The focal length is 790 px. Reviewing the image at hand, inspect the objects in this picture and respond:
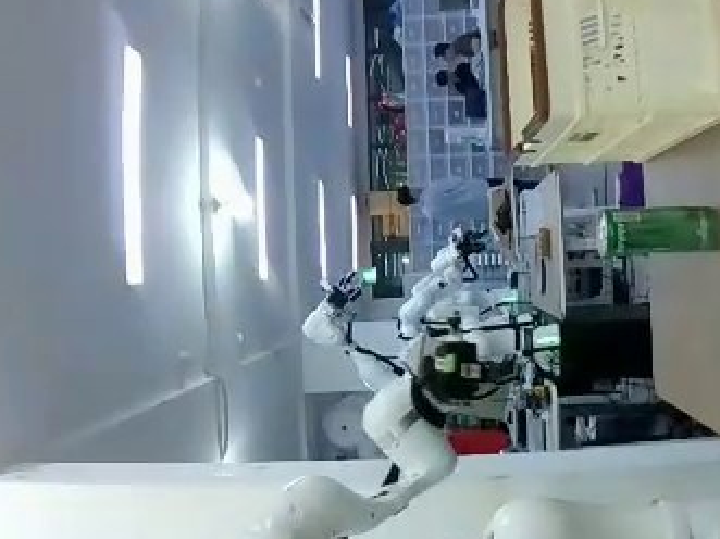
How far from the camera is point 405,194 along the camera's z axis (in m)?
6.516

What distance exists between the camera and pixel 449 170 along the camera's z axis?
21.105 ft

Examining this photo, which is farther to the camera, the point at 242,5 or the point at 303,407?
the point at 303,407

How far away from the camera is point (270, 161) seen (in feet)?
17.842

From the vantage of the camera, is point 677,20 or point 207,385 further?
point 207,385

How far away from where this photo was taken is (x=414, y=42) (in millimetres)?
6480

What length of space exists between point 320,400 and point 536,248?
10.101ft

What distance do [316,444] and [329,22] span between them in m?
3.501

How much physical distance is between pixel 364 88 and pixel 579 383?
13.105 ft

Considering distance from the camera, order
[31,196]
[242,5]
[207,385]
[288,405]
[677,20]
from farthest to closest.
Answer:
[288,405]
[242,5]
[207,385]
[31,196]
[677,20]

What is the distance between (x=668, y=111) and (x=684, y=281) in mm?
281

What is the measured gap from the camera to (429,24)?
6482 mm

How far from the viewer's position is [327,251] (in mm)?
6322

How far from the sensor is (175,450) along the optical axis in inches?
143.43

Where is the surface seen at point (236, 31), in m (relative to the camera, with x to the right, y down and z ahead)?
(-0.795, -1.495, 4.737)

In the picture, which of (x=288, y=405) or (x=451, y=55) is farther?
(x=451, y=55)

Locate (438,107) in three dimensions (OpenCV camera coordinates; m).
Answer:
(0.643, -1.370, 6.476)

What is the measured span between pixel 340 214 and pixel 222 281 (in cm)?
209.2

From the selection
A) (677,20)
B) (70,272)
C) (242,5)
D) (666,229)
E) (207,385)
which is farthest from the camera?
(242,5)

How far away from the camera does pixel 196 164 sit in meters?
4.199

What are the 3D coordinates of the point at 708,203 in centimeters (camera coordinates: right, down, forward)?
(39.6, -8.0, 83.2)

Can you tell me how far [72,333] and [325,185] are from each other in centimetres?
365.1

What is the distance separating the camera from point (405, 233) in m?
6.505
